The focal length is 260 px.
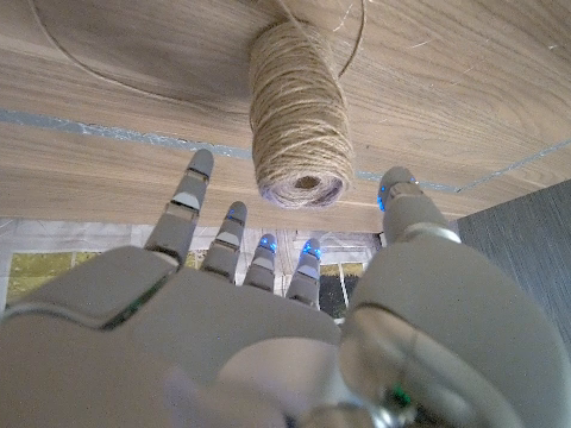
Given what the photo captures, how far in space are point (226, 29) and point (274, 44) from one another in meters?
0.037

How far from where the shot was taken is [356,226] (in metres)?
0.682

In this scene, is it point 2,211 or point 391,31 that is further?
point 2,211

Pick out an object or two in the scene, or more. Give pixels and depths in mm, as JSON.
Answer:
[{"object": "spool", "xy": [301, 113], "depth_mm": 159}]

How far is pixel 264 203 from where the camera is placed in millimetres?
471

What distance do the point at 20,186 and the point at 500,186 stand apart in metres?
0.792

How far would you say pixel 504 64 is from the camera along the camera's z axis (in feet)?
0.824

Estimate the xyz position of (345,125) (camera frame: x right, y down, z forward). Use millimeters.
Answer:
(38, -52, 170)

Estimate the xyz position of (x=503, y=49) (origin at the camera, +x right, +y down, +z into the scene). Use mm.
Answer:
(189, -131, 236)

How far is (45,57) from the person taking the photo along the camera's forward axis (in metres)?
0.189

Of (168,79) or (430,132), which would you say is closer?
(168,79)

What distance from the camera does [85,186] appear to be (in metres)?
0.346

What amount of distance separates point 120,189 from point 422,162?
0.441 m

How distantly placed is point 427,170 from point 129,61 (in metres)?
0.422

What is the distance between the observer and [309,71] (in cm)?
16.9

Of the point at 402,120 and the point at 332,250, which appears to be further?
the point at 332,250

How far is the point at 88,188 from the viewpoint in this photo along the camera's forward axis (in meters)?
0.352

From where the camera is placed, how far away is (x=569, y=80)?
28.3cm
